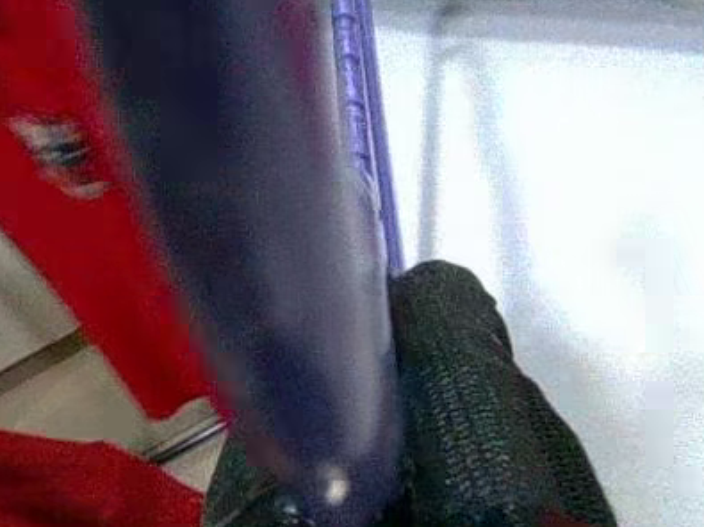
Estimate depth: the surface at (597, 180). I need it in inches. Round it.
9 in

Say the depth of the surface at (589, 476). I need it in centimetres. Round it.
6 cm

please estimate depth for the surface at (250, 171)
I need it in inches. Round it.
3 in

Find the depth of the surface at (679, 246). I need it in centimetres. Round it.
20 cm

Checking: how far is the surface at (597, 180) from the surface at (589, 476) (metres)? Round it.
0.18 m

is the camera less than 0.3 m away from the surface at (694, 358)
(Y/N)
Y

